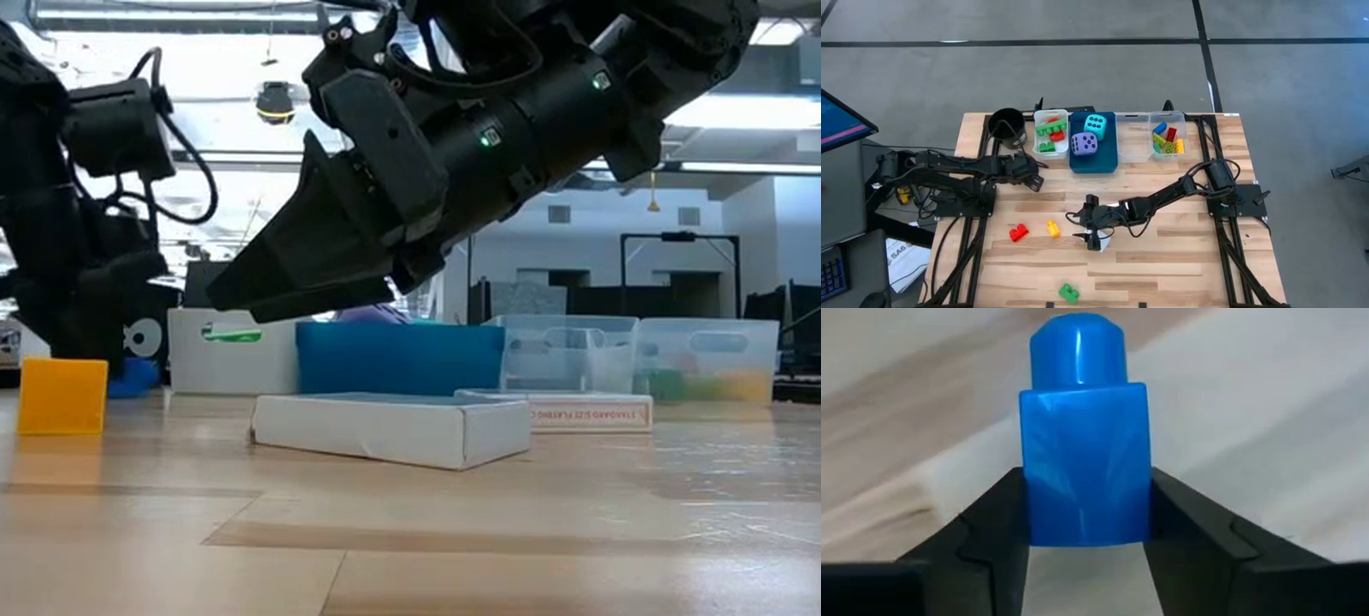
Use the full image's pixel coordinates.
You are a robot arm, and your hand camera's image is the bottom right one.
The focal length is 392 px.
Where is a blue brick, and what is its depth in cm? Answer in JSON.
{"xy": [1083, 444], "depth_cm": 9.0}
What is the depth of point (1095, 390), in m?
0.090
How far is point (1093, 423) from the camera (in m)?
0.090
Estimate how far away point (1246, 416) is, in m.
0.129
